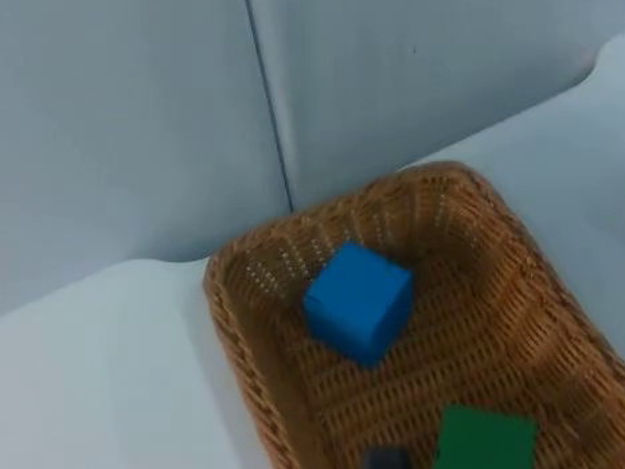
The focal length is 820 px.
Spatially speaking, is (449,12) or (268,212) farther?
(268,212)

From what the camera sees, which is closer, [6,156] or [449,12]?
[6,156]

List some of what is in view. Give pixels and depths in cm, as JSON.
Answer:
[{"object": "blue cube", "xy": [358, 303], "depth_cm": 49.2}, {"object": "basket", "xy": [242, 367], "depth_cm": 47.3}]

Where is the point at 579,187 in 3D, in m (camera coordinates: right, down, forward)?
(0.194, -0.034, 0.601)

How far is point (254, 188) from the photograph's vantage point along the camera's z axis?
613 millimetres

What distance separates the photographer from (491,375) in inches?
20.10

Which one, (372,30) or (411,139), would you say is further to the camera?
(411,139)

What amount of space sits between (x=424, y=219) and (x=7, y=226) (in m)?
0.270

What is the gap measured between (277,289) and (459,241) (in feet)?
0.413

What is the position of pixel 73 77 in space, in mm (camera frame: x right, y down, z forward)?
(-134, -88, 472)

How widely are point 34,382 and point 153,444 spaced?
0.322 feet

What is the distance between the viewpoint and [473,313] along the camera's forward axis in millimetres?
536

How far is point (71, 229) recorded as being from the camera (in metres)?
0.556

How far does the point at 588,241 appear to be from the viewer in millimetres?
573

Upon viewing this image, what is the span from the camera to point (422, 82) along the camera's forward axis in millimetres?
615

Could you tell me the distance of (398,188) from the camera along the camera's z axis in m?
0.538

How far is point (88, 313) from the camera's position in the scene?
0.581m

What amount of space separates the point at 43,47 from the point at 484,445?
316 millimetres
